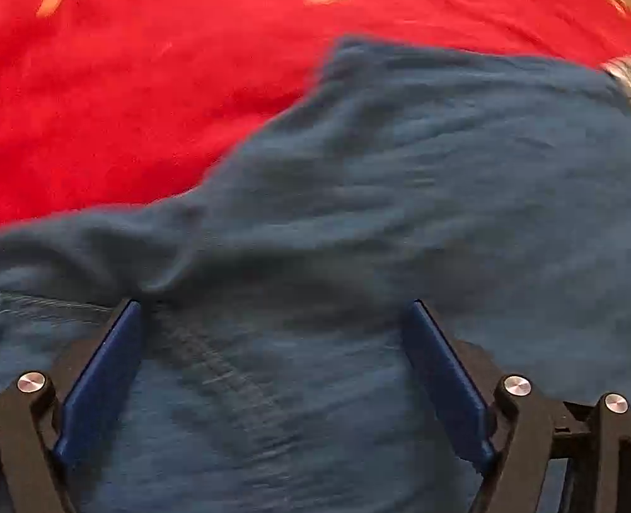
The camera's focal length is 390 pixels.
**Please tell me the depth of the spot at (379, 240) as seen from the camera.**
120 mm

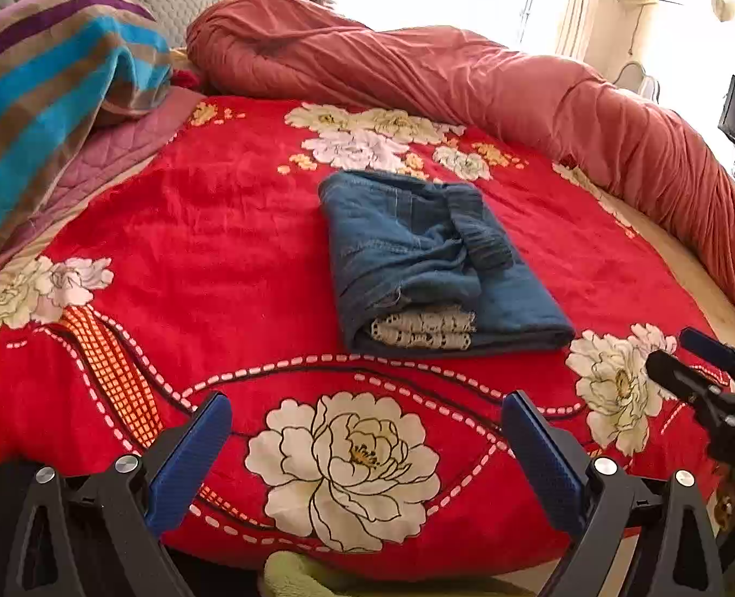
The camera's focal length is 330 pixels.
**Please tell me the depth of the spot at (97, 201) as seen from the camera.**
266 mm

